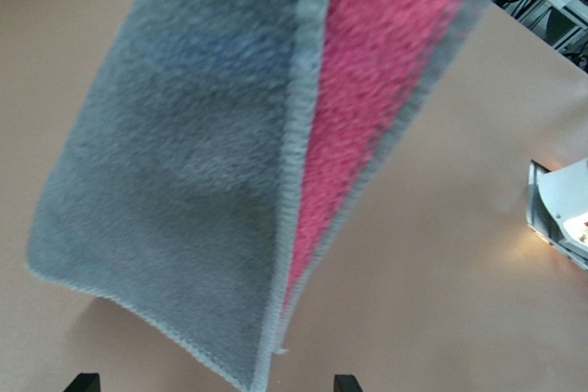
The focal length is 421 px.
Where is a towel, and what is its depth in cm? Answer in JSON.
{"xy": [220, 168], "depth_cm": 12.1}
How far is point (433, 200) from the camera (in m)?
0.614
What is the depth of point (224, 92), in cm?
10.6
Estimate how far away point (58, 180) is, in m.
0.158
